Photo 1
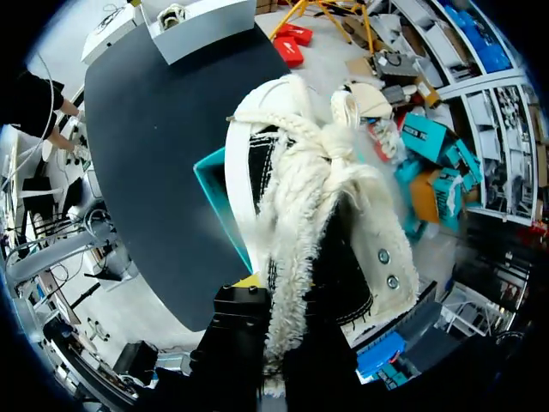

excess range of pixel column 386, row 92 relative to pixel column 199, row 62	66.7 cm
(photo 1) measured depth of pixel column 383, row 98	101.2 cm
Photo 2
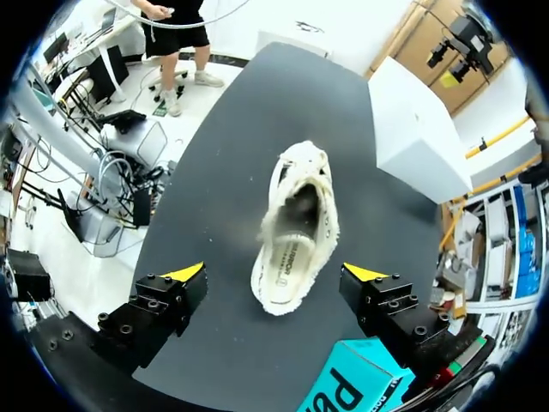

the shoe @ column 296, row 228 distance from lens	21.8 cm
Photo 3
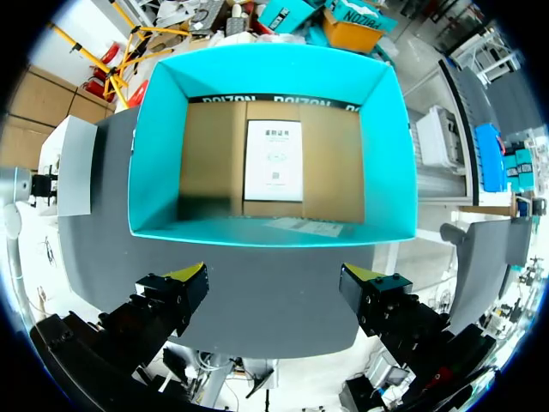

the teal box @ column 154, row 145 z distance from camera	23.9 cm
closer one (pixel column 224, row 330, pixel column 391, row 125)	Pixel column 391, row 125
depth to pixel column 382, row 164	28.1 cm
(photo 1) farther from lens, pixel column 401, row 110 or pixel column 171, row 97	Pixel column 401, row 110
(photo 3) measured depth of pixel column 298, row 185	34.6 cm
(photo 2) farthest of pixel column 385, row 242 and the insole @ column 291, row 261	Pixel column 385, row 242
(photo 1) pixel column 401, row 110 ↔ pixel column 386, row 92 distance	24.1 cm
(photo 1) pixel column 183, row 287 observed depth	45.1 cm
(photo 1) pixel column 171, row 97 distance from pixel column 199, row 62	13.4 cm
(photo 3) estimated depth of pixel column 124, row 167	34.3 cm
